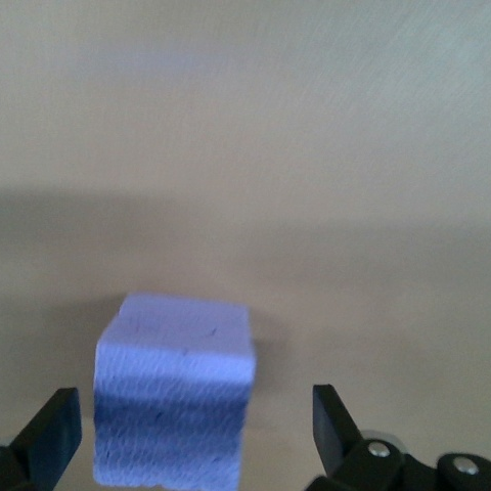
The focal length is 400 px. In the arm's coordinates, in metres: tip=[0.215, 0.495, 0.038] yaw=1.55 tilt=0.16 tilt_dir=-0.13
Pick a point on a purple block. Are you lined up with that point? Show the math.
Purple block: at (173, 399)
Where the gripper would land: (198, 391)
Gap right in the picture: about -0.006 m
Gap up in the picture: about 0.013 m, ignoring height (the point only appears below the landing spot because of the viewpoint)
Picture right, in the arm's axes = (cos(yaw), sin(yaw)) = (cos(1.55), sin(1.55)) = (0.021, 1.000)
Picture up, in the arm's axes = (-sin(yaw), cos(yaw)) = (-1.000, 0.021)
Move = gap right * picture right + gap up * picture up = -0.006 * (0.021, 1.000) + 0.013 * (-1.000, 0.021) = (-0.013, -0.006) m
New position = tip + move = (0.215, 0.495) + (-0.013, -0.006) = (0.202, 0.489) m
Length of the move = sqrt((-0.013)^2 + (-0.006)^2) = 0.014 m
Lined up (within 0.02 m)? 0.014 < 0.02, so yes
